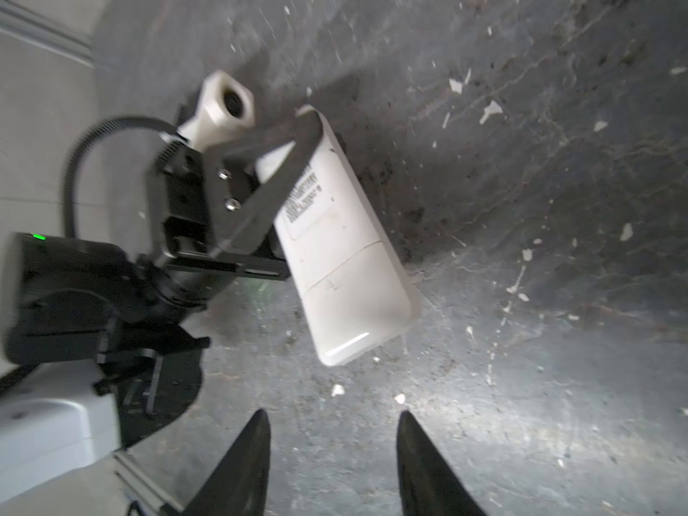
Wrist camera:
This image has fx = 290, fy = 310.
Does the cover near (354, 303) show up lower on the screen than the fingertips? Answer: No.
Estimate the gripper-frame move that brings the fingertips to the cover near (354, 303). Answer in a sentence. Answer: The hand-frame displacement from the fingertips to the cover near (354, 303) is 10 millimetres to the right, 11 millimetres up and 47 millimetres forward.
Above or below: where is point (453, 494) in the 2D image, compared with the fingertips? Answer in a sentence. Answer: Point (453, 494) appears below the fingertips in the 2D image.
